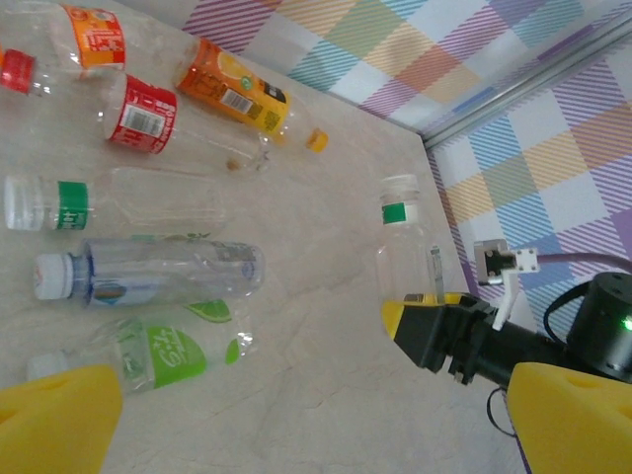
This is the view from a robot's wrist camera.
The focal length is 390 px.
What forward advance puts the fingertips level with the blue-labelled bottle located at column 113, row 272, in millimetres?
roughly 177 millimetres
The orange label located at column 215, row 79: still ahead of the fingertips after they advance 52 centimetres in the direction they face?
no
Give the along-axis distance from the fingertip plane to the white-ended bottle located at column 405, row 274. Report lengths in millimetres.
roughly 260 millimetres
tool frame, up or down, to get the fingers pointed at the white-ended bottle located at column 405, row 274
down
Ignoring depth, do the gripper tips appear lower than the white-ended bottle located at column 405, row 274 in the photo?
yes
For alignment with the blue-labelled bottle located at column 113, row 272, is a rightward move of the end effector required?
no
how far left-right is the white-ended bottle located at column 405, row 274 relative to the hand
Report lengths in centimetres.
9.3 centimetres to the right
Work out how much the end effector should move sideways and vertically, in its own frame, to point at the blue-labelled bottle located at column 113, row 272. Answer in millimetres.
146 millimetres to the left / 75 millimetres down
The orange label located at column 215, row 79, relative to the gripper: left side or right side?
left
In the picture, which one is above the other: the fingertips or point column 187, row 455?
the fingertips
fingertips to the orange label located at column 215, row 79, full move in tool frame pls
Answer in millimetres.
103 millimetres to the left / 43 millimetres up / 386 millimetres forward
